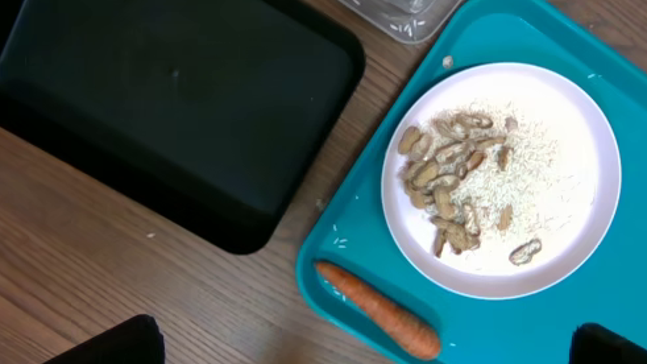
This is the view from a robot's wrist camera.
the white plate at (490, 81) in-plane gripper correction: 95 millimeters to the right, 1 millimeter up
remaining stroke from the jaw tips to the carrot: 194 millimeters
TCP advance needed to reach the white plate: 264 millimeters
sideways alignment to the carrot: 31 millimeters to the right
